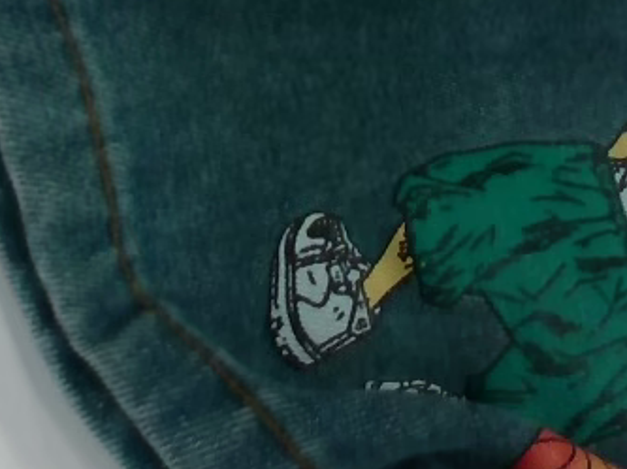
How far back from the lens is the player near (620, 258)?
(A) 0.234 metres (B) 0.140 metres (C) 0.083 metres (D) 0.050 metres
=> A
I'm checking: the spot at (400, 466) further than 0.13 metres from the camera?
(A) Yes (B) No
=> A
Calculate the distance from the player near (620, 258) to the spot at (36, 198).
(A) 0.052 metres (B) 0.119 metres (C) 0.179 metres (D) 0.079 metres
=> B
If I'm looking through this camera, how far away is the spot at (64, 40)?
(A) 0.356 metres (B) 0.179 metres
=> B
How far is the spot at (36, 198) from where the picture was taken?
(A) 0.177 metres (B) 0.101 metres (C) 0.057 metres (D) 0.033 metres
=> A
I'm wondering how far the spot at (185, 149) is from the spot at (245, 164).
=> 0.012 metres
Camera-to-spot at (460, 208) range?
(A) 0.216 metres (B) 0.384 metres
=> A
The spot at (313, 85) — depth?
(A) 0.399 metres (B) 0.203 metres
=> B
